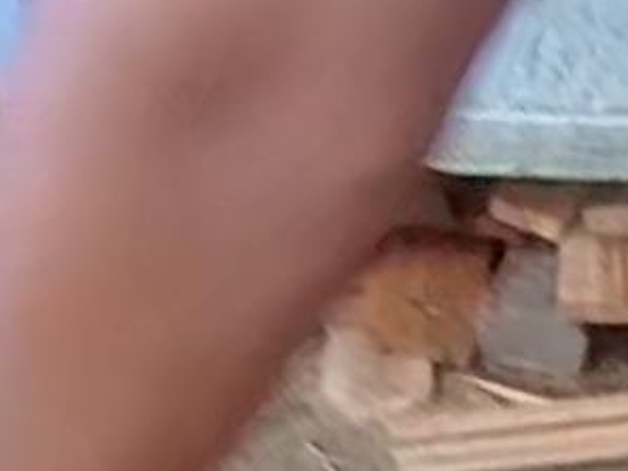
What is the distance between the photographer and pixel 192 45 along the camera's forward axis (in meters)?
0.237

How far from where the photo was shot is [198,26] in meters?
0.235

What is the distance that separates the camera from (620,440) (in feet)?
2.764

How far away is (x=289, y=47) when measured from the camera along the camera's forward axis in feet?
0.793

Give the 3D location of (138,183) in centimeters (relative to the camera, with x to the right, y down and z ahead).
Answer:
(-3.2, -0.9, 24.9)

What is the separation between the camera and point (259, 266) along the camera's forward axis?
268 mm

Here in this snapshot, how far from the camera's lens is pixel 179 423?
289 millimetres

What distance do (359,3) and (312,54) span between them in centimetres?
1.2

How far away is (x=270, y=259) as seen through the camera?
0.268 metres

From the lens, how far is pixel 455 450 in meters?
0.837

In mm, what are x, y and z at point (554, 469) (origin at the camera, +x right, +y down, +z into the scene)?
(141, 138, 827)

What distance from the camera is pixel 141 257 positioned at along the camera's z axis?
10.16 inches

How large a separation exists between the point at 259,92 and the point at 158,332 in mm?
54

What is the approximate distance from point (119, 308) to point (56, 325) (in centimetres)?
1.3

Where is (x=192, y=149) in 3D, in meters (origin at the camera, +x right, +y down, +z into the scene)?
(-0.022, -0.015, 0.249)
